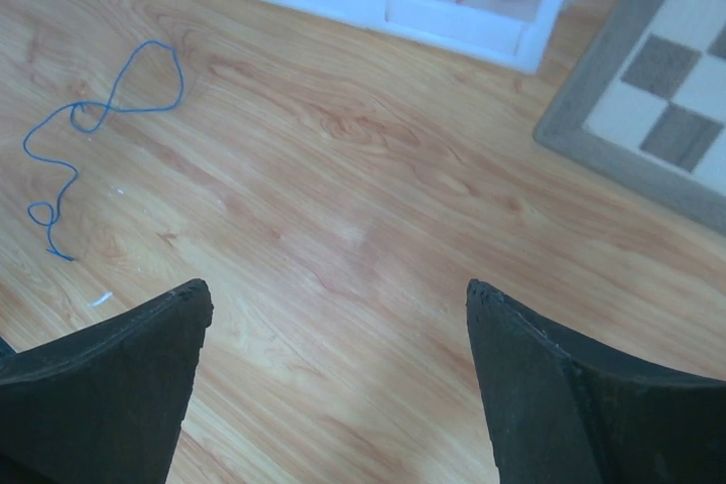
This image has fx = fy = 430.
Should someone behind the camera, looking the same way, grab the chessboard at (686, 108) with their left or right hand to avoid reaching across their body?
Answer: right
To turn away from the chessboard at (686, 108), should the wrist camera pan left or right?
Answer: left
